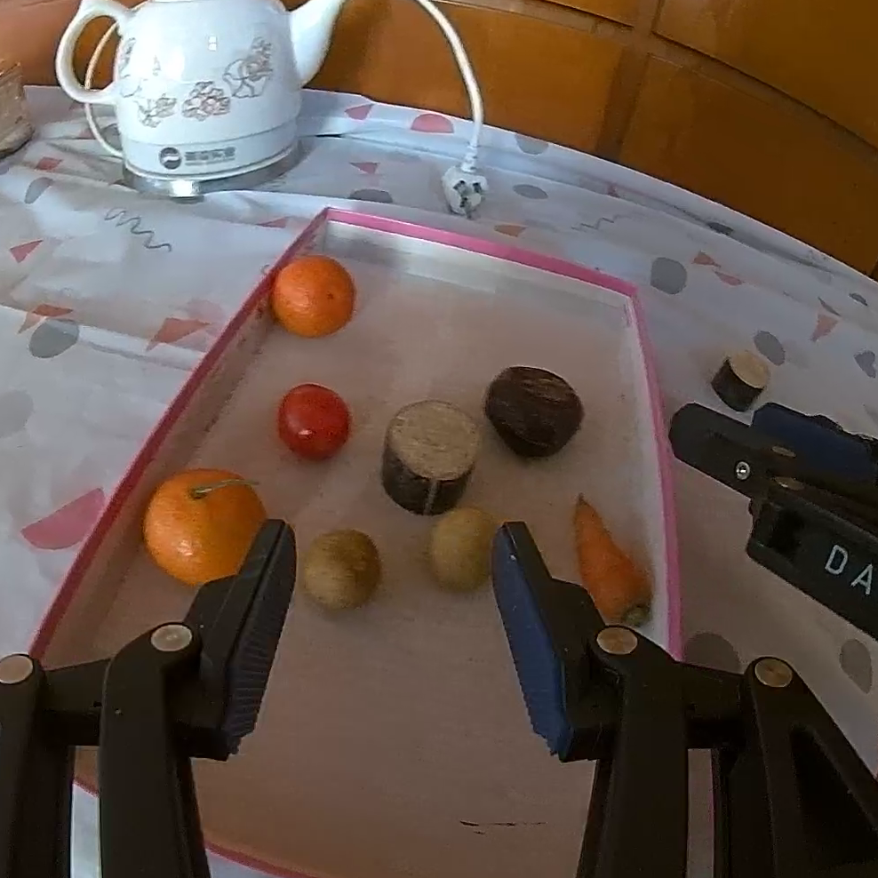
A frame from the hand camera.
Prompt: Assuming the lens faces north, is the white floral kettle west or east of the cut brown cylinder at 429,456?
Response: west

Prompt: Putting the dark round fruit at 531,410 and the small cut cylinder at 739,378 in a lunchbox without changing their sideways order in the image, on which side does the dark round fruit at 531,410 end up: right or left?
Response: left

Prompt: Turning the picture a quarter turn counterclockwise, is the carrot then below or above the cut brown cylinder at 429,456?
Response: above

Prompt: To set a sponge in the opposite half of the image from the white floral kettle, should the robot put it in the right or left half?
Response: right

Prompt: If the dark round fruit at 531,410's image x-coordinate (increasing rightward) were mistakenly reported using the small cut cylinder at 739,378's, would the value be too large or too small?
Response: too large

